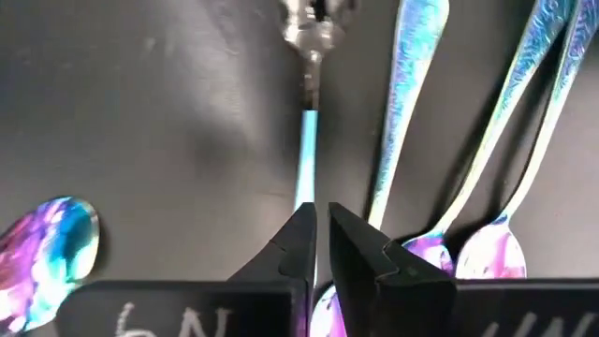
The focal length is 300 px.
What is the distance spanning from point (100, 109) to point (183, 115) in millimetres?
39

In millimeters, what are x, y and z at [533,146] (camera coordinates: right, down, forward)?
(121, -10, 154)

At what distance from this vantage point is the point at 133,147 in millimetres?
149

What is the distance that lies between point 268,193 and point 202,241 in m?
0.04

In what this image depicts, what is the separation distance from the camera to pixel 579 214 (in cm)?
16.7

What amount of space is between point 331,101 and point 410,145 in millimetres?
46

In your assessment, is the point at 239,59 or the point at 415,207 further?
the point at 415,207

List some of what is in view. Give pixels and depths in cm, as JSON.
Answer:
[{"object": "teal handle", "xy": [307, 153], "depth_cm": 15.0}]

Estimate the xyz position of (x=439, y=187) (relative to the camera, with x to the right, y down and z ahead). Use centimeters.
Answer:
(7.5, 1.1, 16.0)

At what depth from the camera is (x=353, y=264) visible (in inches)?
2.86

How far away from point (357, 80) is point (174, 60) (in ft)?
0.28

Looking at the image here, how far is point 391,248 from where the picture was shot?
7.1cm

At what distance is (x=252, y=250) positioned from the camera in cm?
16.7

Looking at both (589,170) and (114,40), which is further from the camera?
(589,170)

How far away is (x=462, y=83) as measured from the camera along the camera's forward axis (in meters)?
0.15

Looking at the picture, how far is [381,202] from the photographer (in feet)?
0.52

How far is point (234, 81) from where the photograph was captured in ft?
0.47
